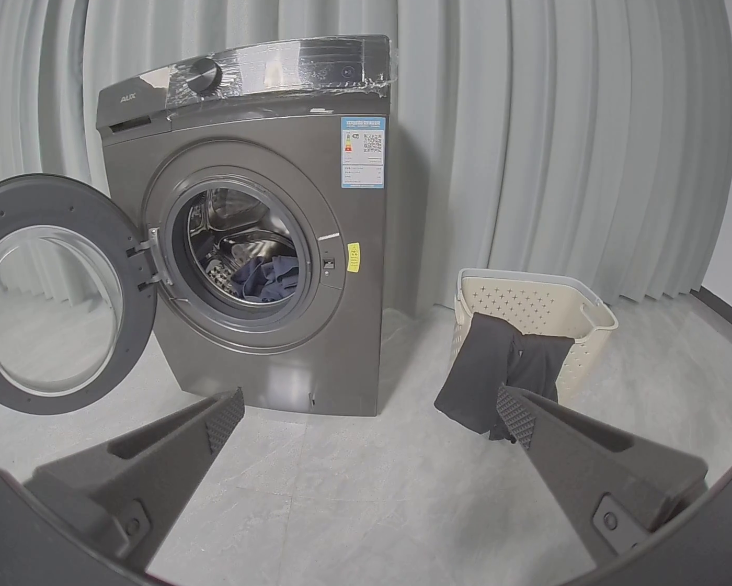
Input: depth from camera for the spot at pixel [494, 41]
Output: Roughly 0.595 m from the viewpoint.
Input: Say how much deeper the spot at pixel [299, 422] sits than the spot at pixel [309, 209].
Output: 0.268 m.
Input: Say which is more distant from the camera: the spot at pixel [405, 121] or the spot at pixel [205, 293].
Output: I'd go with the spot at pixel [405, 121].
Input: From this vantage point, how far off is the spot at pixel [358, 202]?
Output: That's 0.419 m.
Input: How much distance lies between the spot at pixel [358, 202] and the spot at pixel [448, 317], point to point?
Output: approx 0.831 m
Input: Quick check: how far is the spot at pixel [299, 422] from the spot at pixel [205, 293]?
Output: Roughly 0.418 m in a straight line.
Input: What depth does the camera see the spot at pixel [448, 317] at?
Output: It's about 1.125 m away.
